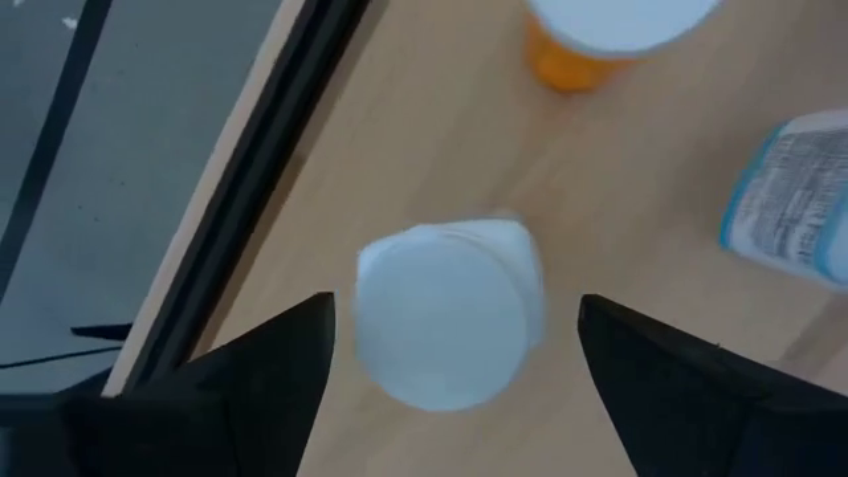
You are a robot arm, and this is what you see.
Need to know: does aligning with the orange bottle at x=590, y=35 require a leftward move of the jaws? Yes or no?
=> No.
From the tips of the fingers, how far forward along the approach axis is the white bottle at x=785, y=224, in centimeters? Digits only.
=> 2.2
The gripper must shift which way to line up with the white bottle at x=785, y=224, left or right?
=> right
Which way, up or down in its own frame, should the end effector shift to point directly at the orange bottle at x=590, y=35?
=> up
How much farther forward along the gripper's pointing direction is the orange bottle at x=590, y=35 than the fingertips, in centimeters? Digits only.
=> 0.6
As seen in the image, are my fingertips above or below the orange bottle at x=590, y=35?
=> Below.
